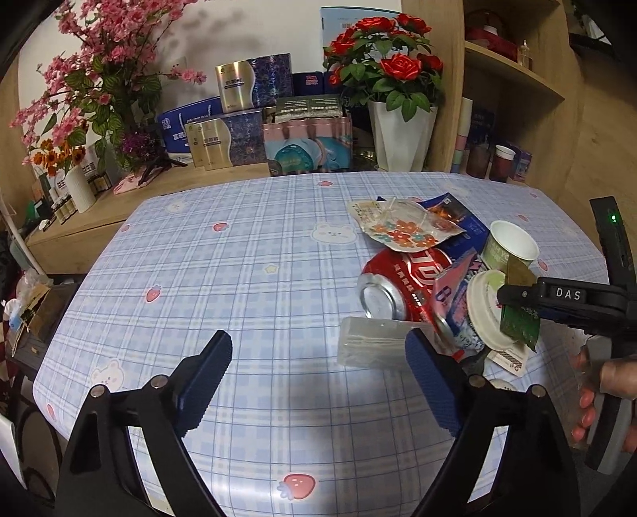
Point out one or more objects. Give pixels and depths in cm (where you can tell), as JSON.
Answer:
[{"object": "clear plastic packet", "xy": [374, 346]}, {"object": "checked tablecloth", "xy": [247, 271], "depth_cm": 31.2}, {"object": "red can", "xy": [398, 282], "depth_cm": 21.3}, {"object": "flowered wrapper", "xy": [402, 227], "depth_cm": 28.0}, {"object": "white lid", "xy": [484, 310], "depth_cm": 18.8}]

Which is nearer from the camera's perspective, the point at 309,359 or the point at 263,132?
the point at 309,359

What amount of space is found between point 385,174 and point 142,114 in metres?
0.932

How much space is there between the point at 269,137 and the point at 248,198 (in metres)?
0.160

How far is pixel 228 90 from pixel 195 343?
671 mm

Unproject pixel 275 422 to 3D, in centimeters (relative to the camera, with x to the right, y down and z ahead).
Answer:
(-3.6, 13.6, 17.7)

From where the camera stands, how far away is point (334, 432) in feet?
0.555

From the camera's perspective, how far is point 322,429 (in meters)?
0.171

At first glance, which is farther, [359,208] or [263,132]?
[263,132]

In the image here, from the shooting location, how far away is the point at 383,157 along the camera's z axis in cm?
57.1

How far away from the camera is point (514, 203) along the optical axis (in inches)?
17.19

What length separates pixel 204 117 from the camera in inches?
25.52

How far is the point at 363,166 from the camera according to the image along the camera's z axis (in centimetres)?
60.7

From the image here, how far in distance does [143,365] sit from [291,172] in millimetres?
489

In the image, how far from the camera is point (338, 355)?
204 mm

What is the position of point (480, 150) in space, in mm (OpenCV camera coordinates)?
(482, -335, 546)

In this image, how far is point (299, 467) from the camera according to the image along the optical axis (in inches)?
5.75

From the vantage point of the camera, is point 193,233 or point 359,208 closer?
point 359,208
